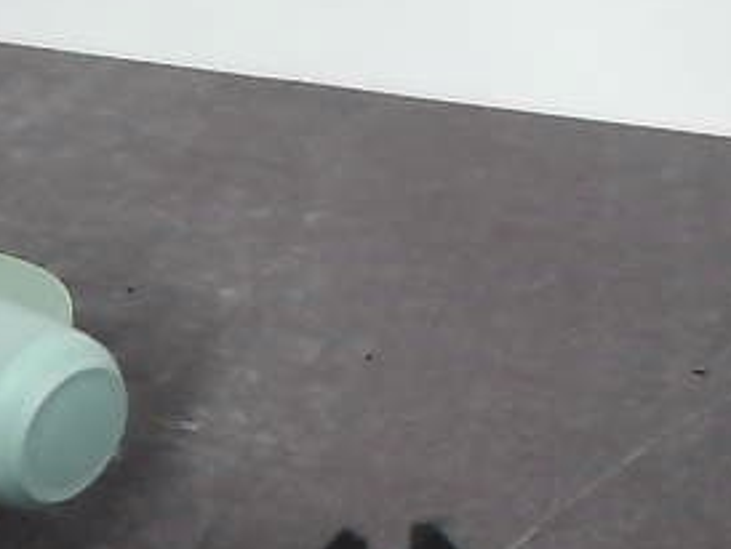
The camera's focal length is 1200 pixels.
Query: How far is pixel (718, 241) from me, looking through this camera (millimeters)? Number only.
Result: 577
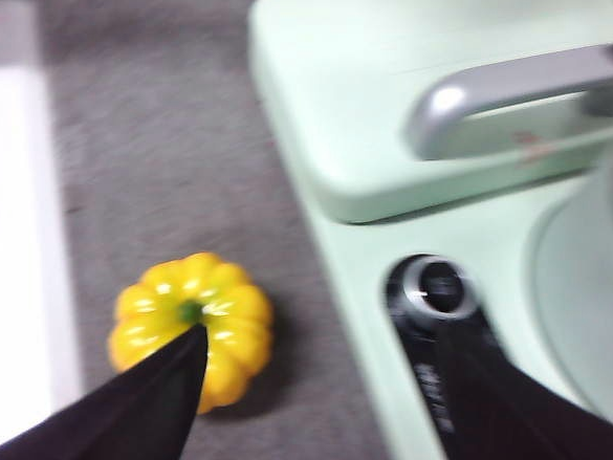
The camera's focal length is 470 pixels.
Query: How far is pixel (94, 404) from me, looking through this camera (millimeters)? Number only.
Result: 84
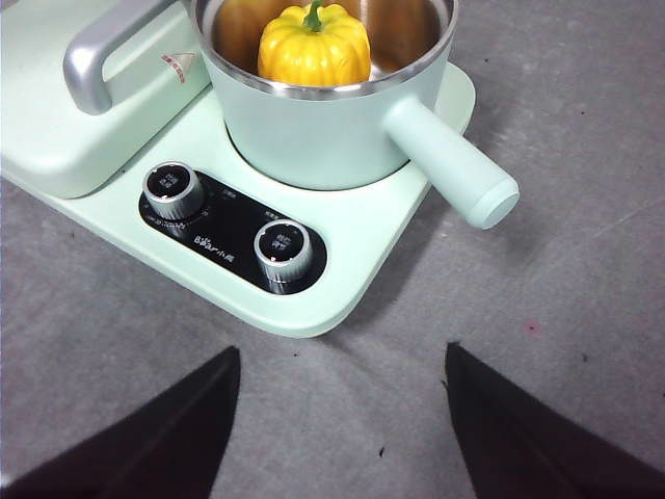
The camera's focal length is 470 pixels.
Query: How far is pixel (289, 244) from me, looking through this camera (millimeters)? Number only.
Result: 273
